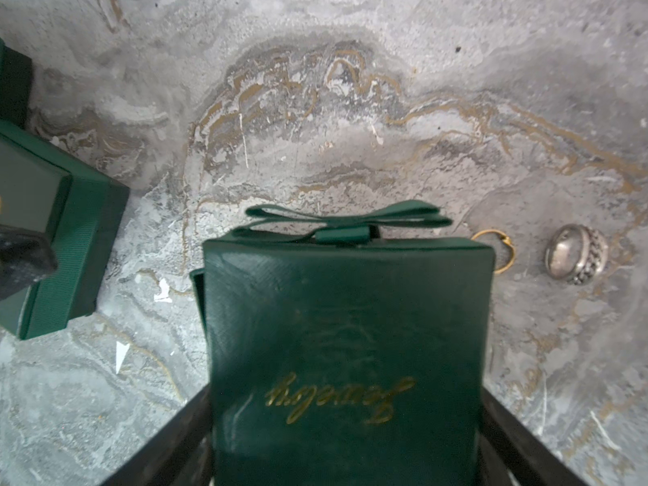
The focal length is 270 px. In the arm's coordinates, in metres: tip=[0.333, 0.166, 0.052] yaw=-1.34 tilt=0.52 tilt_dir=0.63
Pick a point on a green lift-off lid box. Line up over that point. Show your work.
Green lift-off lid box: pixel (35, 189)
Going straight down, the gripper lands at: (364, 349)
Error right in the picture ≈ -0.155 m
Error up in the picture ≈ 0.073 m
Picture right, in the arm's axes = (cos(yaw), sin(yaw)) = (cos(-1.34), sin(-1.34)) = (0.229, -0.973)
Picture up, in the arm's axes = (-sin(yaw), cos(yaw)) = (0.973, 0.229)
Move = error right · picture right + error up · picture up = -0.155 · (0.229, -0.973) + 0.073 · (0.973, 0.229) = (0.036, 0.168) m
Target = tip + move = (0.333, 0.166) + (0.036, 0.168) = (0.369, 0.334) m
Length of the move = √(0.036² + 0.168²) = 0.172 m
Lined up before moving (within 0.02 m)? 0.172 ≥ 0.02, so no
